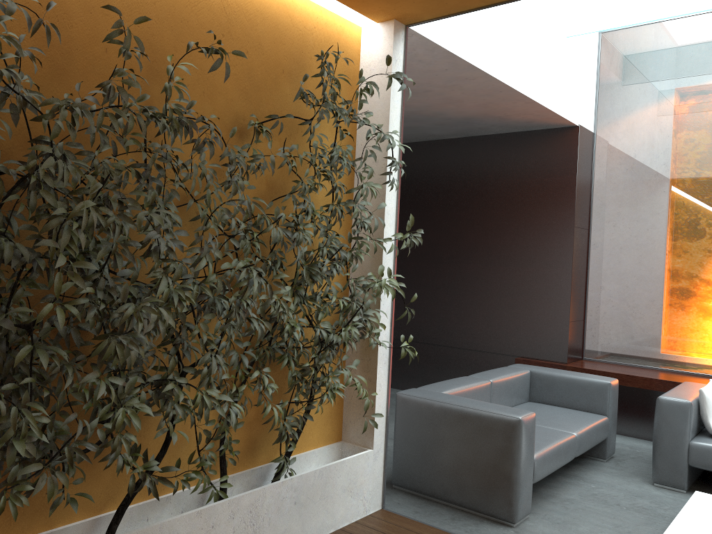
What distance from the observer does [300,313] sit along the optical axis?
11.6ft

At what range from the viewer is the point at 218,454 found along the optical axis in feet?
10.2

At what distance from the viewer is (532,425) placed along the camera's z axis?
3754 mm

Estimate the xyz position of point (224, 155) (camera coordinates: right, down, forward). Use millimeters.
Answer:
(-570, -483, 2667)

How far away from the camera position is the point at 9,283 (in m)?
2.05

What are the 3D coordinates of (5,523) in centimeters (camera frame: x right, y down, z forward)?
(-133, 97, 234)

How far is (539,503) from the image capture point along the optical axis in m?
4.07

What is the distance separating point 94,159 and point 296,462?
81.1 inches

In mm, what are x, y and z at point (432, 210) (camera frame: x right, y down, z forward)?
(901, -665, 7234)

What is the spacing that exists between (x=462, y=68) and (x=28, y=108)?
325cm

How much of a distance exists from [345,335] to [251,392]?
1.96 ft

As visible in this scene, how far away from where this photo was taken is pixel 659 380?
220 inches

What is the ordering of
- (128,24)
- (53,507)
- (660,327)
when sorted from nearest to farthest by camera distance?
1. (53,507)
2. (128,24)
3. (660,327)

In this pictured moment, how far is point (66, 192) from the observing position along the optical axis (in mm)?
2223

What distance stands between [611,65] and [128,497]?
6139 mm

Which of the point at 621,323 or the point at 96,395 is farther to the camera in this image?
the point at 621,323

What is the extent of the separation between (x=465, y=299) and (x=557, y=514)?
328 cm

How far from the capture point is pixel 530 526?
3.69 m

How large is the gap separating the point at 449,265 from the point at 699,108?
2.92 meters

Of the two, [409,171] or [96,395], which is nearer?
[96,395]

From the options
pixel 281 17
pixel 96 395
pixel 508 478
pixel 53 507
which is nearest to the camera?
pixel 96 395

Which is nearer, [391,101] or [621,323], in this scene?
[391,101]

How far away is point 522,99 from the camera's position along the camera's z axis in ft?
17.4
